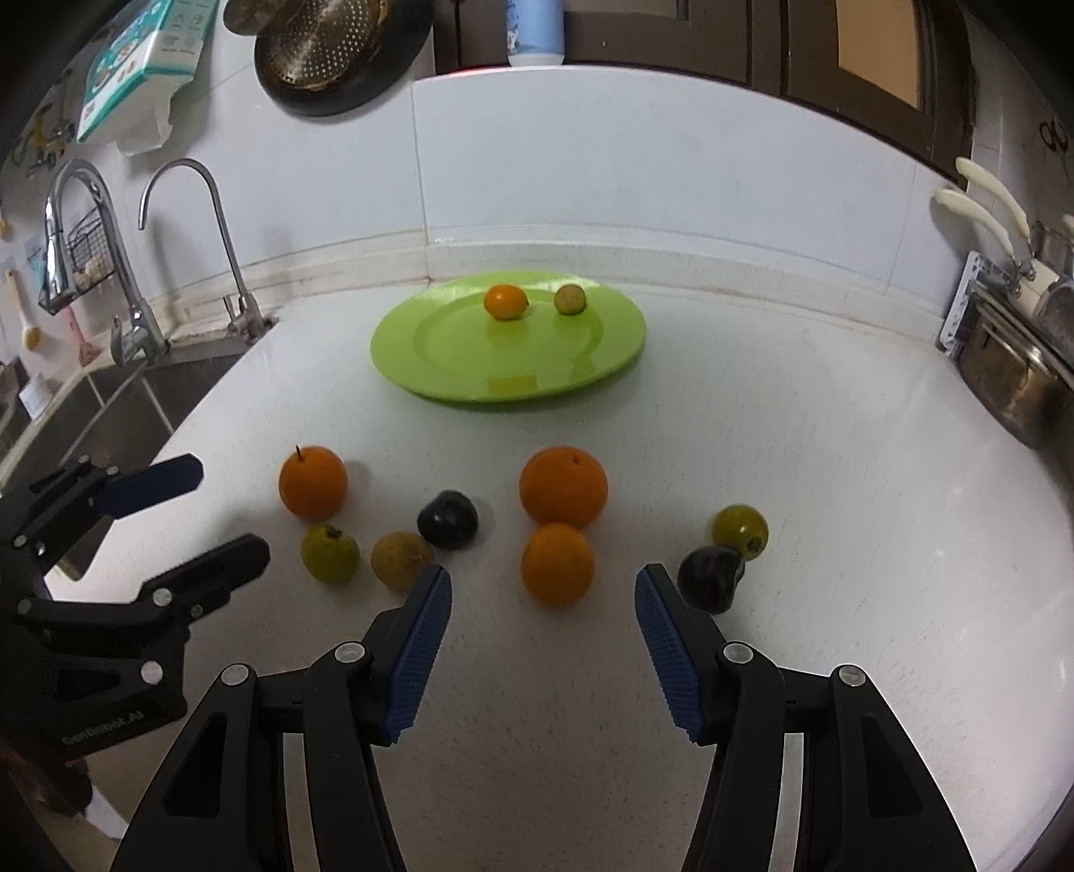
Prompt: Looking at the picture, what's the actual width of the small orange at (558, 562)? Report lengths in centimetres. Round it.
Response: Roughly 3 cm.

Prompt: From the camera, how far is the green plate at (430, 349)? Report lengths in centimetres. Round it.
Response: Its depth is about 31 cm.

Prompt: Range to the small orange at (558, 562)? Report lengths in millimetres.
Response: The depth is 158 mm.

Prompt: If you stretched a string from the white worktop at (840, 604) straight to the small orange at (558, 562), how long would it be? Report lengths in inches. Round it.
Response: approx 6 in

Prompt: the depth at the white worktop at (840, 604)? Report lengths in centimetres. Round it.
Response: Looks like 16 cm.

